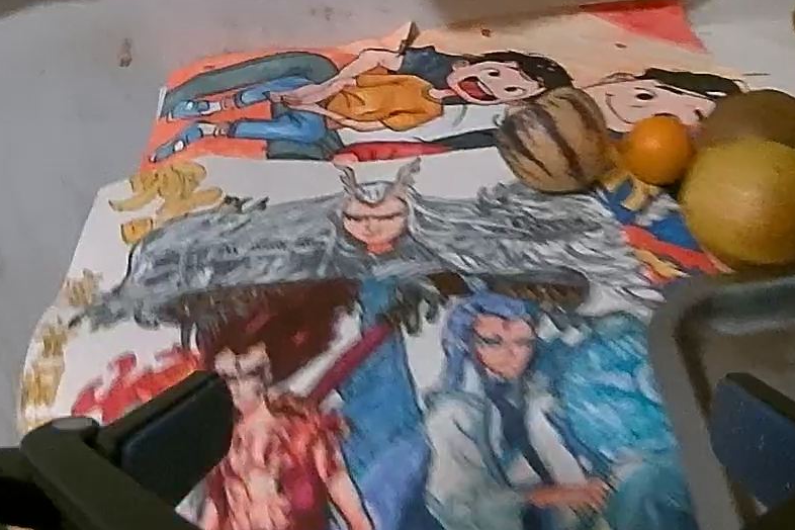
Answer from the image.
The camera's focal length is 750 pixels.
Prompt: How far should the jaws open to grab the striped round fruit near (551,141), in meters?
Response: 0.05 meters.

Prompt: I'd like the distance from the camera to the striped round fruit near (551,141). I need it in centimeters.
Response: 34 centimeters.

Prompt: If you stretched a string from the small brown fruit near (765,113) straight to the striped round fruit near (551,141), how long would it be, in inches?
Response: 4 inches.

